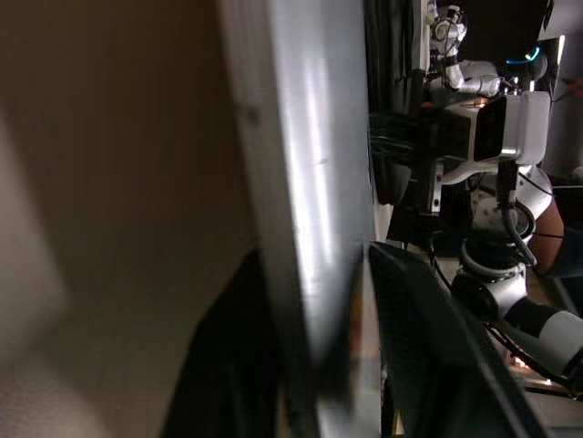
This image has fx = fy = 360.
How far is pixel (346, 335) away from pixel (41, 219) (centimeters)? Round it. -> 8
is pixel (41, 219) behind pixel (414, 331) depth-wise
True or false? -> True.
How far is it from pixel (57, 247) over to pixel (81, 375) (centimeters)? Round it. -> 3
Compute the depth of pixel (57, 247) in camera coordinates. Measure in centimeters. Round it. -> 9
How much distance lies between pixel (528, 342) and pixel (39, 346), point to point (centimeters)? Round it. -> 46
What depth does the camera see pixel (81, 375) at (centimeters)? Round it. -> 9
